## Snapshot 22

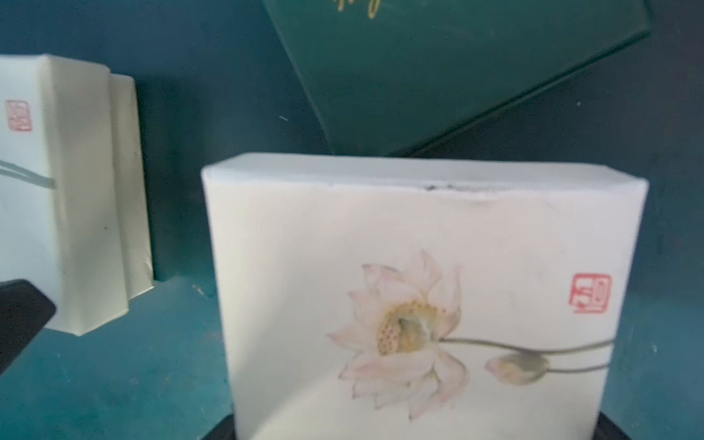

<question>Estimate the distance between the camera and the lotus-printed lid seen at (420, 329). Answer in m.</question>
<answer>0.075 m</answer>
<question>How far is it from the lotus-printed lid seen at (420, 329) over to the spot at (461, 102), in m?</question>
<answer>0.055 m</answer>
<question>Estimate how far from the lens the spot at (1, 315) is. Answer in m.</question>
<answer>0.125 m</answer>
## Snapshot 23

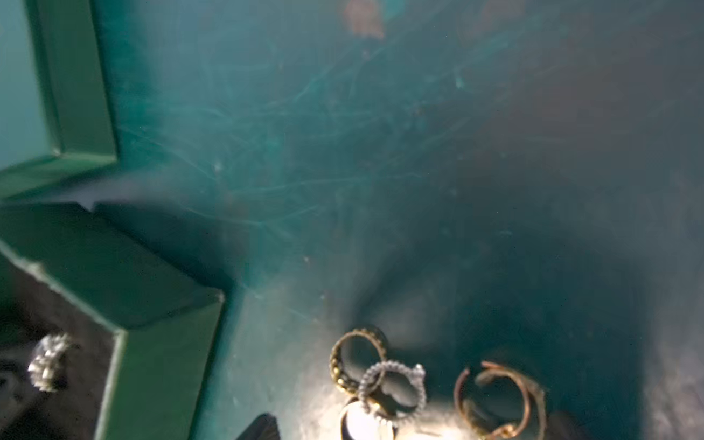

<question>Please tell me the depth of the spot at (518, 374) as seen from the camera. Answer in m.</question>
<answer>0.090 m</answer>
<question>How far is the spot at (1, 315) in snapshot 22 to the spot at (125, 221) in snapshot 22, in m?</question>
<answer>0.046 m</answer>
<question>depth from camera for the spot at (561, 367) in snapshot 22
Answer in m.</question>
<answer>0.072 m</answer>
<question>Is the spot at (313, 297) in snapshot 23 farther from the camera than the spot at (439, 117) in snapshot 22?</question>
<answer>Yes</answer>
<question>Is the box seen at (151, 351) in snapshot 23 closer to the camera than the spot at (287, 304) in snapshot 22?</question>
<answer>No</answer>
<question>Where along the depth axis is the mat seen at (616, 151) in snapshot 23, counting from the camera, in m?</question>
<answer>0.081 m</answer>
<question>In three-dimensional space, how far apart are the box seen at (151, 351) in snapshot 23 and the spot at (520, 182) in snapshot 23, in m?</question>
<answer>0.113 m</answer>
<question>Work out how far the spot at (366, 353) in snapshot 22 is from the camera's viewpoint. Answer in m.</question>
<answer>0.078 m</answer>
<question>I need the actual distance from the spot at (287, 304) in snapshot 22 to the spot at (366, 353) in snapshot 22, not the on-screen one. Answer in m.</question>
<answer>0.020 m</answer>
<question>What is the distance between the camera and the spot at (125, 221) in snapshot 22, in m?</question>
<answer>0.159 m</answer>
